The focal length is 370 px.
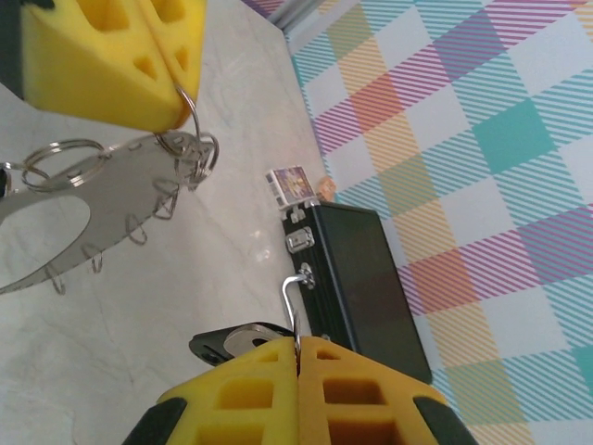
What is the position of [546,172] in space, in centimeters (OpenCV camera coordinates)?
(36.6, -7.3, 51.9)

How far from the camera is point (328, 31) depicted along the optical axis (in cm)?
77.2

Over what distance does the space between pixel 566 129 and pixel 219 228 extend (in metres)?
0.499

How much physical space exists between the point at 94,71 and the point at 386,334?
49.5 centimetres

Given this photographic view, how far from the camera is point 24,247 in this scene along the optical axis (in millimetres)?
272

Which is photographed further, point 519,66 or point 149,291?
point 519,66

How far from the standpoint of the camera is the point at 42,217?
11.38 inches

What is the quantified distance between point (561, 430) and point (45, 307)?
0.629 m

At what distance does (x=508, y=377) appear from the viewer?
52.9cm

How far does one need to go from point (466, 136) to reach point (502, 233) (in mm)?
165

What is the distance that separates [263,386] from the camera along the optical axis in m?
0.071

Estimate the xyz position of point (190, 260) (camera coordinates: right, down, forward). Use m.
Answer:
(-0.107, 0.038, 0.384)

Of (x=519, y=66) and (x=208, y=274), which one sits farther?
(x=519, y=66)

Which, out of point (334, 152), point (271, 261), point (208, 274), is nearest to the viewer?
point (208, 274)

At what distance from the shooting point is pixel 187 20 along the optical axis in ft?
0.334

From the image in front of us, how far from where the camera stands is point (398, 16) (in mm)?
676

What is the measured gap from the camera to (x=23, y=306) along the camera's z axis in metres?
0.258
